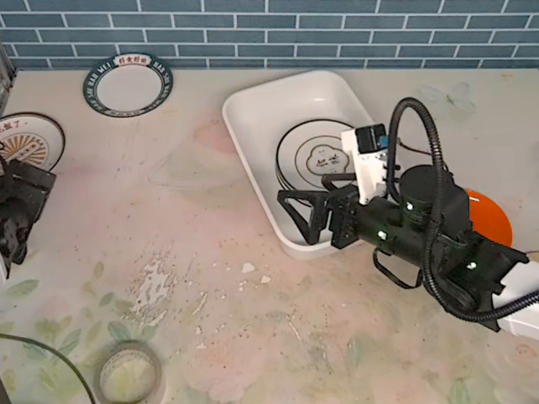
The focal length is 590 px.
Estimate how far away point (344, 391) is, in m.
0.835
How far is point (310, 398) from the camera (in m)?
0.829
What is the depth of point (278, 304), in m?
0.920
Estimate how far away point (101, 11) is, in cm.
117.5
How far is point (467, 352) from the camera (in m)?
0.871
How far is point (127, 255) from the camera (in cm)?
97.7
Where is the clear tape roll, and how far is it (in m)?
(129, 377), 0.848 m
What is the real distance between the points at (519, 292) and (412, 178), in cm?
14.9
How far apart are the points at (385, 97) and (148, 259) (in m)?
0.573
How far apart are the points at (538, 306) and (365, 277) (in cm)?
42.3
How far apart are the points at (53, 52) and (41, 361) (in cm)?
65.7
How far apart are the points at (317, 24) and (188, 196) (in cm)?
43.7
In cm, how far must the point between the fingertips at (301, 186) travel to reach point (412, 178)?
19.1
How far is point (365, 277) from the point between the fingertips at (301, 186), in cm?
26.1
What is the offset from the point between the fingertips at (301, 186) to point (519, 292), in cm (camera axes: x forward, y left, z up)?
-22.0, -19.5, -7.9
